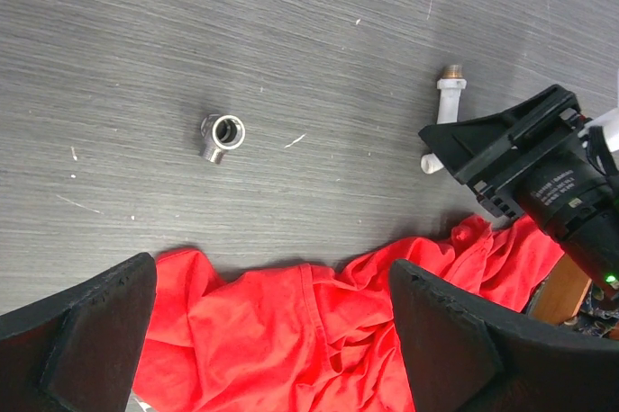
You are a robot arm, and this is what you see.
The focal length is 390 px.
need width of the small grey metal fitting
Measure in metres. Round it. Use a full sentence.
A grasp on the small grey metal fitting requires a jaw opening of about 0.03 m.
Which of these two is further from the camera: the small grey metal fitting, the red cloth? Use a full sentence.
Of the small grey metal fitting and the red cloth, the more remote from the camera is the red cloth.
